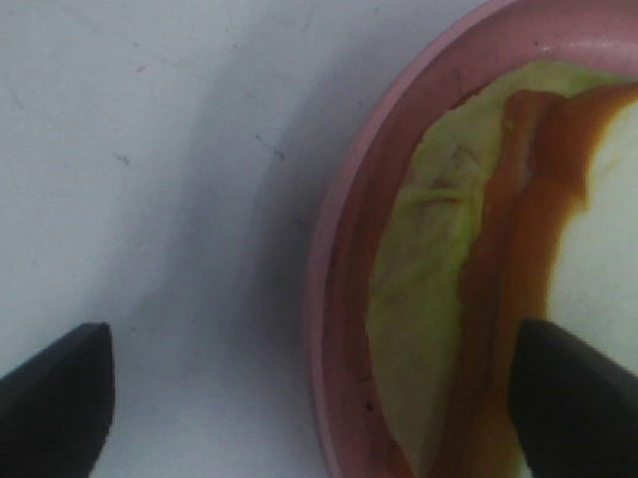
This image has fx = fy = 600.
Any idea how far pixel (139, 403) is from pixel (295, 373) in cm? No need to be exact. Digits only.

5

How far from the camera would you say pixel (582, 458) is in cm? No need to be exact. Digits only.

10

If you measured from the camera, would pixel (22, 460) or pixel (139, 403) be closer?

pixel (22, 460)

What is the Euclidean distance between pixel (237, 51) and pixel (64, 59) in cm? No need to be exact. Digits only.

5

